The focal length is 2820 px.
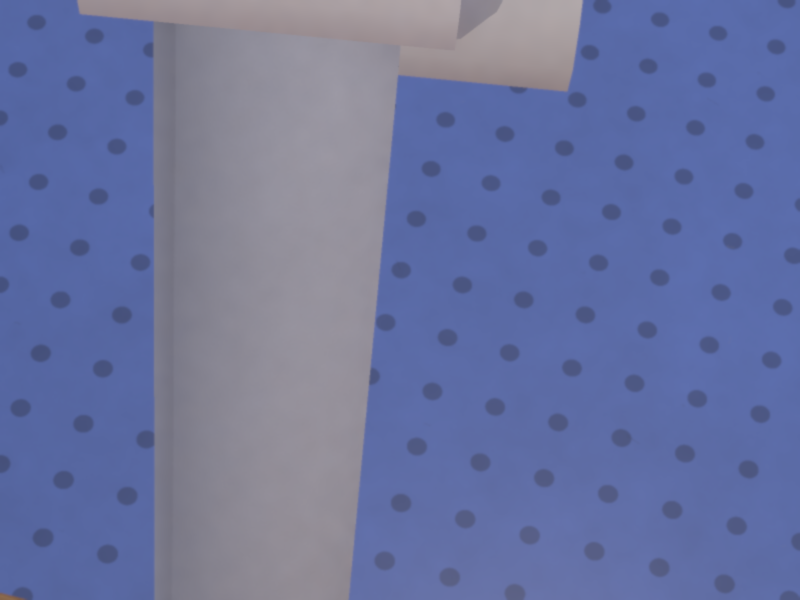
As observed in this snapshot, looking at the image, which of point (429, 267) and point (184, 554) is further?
point (429, 267)

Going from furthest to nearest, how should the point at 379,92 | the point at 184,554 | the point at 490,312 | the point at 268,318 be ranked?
the point at 490,312 > the point at 184,554 > the point at 268,318 > the point at 379,92

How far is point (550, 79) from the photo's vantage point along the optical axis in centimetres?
72.5

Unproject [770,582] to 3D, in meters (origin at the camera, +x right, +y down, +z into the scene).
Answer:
(0.280, 0.213, 2.130)

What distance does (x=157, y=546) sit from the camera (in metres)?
0.716

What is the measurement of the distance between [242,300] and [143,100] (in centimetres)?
172.7

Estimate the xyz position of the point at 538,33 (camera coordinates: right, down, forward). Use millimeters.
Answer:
(35, -67, 710)

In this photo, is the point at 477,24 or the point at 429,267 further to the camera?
the point at 429,267

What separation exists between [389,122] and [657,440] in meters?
1.611

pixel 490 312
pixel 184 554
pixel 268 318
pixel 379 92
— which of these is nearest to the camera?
pixel 379 92

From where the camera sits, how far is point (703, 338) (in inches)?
88.04

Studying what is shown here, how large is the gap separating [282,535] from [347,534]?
1.16 inches

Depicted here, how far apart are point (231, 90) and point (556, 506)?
63.34 inches

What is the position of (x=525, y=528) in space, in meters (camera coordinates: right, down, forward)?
(0.095, 0.173, 2.142)

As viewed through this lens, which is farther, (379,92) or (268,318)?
(268,318)

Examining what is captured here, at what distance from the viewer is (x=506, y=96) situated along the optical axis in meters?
2.346

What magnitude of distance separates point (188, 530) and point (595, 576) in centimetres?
145.5

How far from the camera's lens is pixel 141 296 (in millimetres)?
2228

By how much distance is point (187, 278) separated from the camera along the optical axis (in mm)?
617

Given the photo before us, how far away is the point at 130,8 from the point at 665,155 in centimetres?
180.5

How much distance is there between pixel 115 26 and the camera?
2.360m

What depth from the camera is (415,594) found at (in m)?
2.109

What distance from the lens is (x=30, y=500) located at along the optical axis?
213.1 cm
